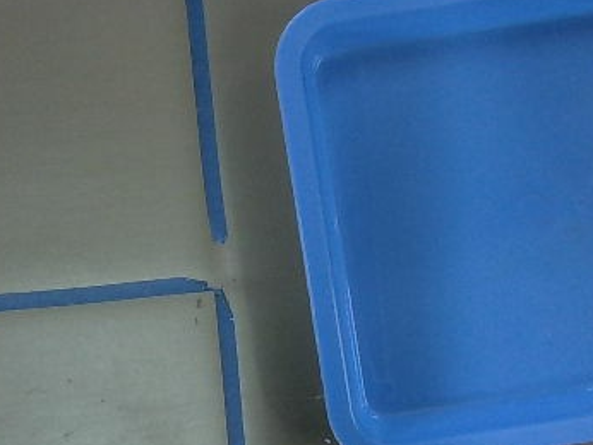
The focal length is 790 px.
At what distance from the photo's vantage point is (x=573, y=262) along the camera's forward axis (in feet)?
1.570

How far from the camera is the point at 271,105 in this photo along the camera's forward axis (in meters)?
0.471

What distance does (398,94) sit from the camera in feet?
1.548

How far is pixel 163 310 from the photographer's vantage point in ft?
1.544

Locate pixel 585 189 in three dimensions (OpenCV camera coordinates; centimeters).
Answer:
(17.0, -2.0, 47.8)

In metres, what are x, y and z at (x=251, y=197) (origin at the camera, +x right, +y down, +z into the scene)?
(-0.027, -0.015, 0.471)

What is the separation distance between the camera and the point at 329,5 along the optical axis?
43.9 centimetres

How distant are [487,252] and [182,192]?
0.185 metres

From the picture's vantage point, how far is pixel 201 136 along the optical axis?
0.469 metres

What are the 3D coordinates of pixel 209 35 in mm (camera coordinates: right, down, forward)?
(-51, -110, 468)

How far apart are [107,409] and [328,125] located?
8.50 inches

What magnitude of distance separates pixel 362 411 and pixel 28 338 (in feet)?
0.669

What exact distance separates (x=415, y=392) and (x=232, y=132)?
19.1 centimetres

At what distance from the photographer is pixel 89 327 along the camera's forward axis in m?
0.469

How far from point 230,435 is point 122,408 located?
67 mm

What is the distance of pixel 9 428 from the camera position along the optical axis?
1.536ft

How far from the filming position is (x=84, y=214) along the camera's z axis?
18.41 inches

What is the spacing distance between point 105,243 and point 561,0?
0.298 metres
